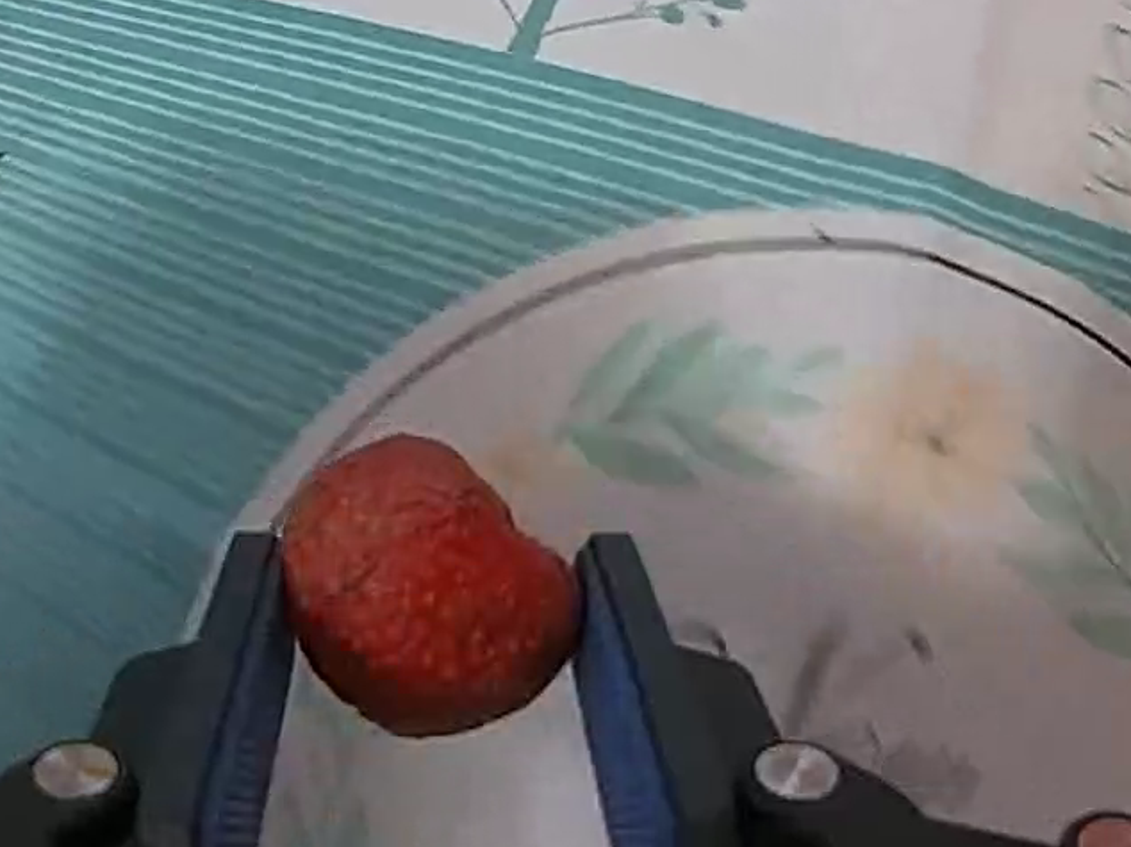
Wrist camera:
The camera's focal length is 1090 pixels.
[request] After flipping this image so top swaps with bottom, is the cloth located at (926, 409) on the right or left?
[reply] right
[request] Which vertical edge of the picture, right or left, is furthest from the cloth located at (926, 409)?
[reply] left
